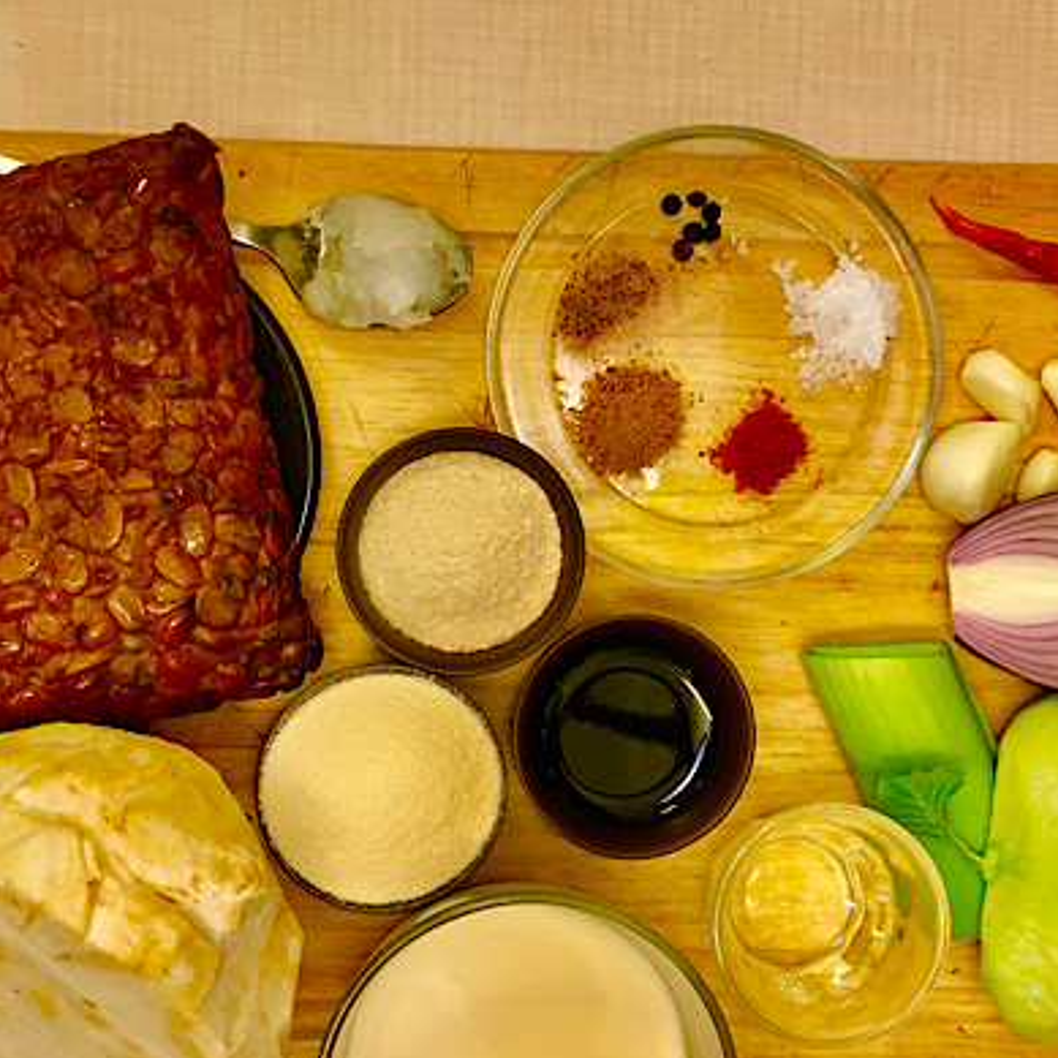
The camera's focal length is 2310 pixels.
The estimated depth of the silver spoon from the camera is 62 centimeters.
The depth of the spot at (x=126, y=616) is 59 centimeters.
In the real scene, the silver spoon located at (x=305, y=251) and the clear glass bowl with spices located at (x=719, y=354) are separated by 12 centimeters, point to point.
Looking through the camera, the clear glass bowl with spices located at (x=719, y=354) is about 65 centimeters away.
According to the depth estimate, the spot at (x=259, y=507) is 60 centimeters from the camera.
